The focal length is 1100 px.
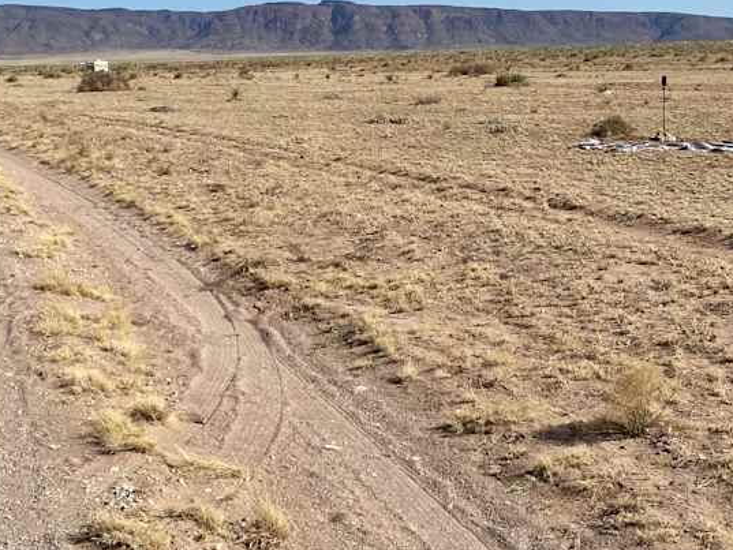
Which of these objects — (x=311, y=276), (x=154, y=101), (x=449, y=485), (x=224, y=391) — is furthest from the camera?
(x=154, y=101)

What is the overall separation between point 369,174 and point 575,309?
11.6 m

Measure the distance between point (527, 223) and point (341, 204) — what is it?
12.1 feet

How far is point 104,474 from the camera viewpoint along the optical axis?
719 centimetres

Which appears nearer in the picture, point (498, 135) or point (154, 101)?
point (498, 135)

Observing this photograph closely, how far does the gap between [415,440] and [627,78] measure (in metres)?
54.4

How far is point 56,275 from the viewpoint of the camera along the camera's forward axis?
1282cm

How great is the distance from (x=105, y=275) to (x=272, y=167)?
454 inches

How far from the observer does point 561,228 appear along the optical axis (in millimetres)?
17003

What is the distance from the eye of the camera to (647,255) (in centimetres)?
1502

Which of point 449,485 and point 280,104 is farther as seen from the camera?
point 280,104

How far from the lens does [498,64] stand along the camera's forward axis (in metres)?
75.4

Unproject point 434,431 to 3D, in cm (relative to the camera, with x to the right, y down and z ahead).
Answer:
(51, 123, 889)

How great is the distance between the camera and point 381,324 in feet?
38.9

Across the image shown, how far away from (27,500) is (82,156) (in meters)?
21.7

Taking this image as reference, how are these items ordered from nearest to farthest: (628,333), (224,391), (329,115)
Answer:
(224,391), (628,333), (329,115)

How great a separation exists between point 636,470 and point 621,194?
13.1 m

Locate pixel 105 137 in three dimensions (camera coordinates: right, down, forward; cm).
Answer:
(-797, -422, 3276)

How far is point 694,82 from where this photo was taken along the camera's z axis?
53990mm

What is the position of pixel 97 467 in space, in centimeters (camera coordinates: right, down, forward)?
(-182, 130, 729)

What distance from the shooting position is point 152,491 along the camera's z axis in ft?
22.9

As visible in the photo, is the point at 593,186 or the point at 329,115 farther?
the point at 329,115

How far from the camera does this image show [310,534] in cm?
680
